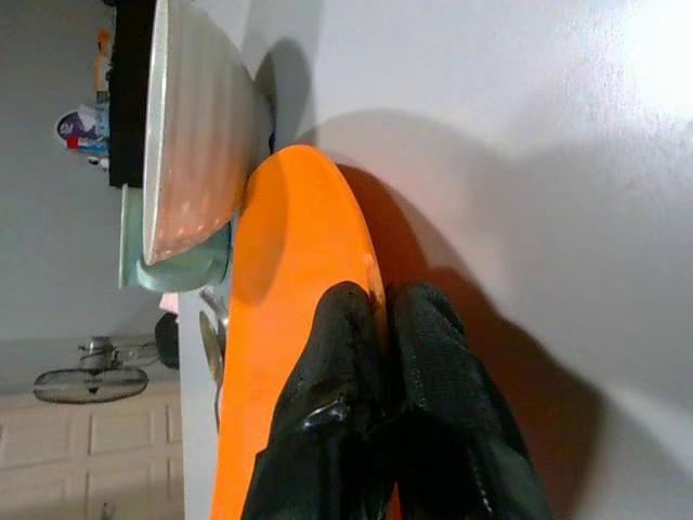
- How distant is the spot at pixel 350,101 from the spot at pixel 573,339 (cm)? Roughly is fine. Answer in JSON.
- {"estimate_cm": 12}
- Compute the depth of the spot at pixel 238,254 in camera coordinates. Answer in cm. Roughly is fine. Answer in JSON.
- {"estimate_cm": 25}
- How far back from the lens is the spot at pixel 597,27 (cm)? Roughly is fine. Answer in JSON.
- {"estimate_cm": 8}
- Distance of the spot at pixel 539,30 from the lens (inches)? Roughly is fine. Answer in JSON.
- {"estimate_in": 3}
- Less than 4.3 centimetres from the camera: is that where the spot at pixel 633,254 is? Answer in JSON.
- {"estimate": false}
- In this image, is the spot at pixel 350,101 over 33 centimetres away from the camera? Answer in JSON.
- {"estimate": false}
